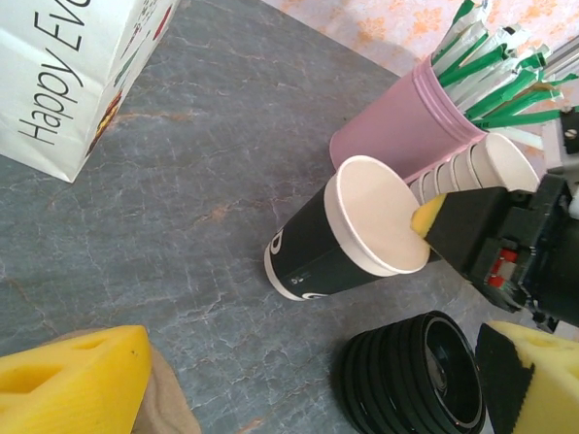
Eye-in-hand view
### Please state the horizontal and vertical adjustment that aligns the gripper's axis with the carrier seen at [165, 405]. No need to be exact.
Left 7 centimeters / down 9 centimeters.

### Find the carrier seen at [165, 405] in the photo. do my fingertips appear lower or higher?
Higher.

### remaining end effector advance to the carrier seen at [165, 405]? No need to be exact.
5 centimeters.

